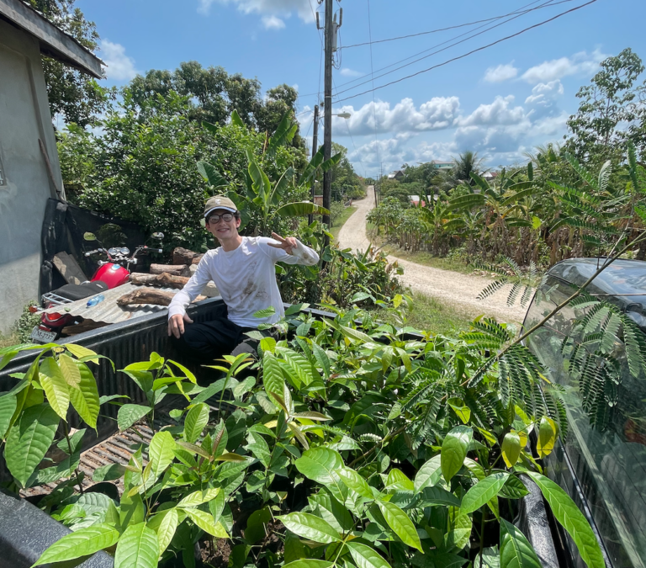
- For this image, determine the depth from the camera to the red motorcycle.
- 4.07 m
